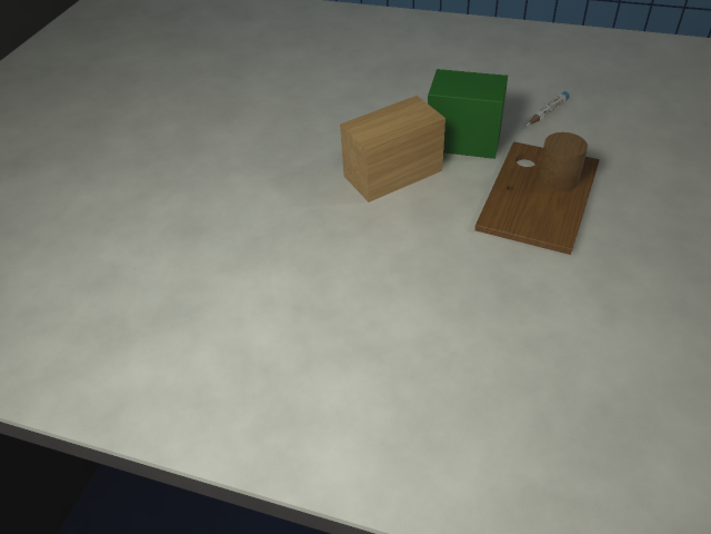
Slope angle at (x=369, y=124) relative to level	0 deg
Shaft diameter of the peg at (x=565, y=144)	4 centimetres
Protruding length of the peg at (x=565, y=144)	5 centimetres
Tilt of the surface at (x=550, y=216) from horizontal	0 deg
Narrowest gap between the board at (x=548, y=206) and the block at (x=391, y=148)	6 centimetres
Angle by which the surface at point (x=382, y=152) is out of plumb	0 deg
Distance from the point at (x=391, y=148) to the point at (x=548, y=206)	17 centimetres
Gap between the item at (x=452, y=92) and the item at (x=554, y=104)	3 centimetres
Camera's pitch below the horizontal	46 deg
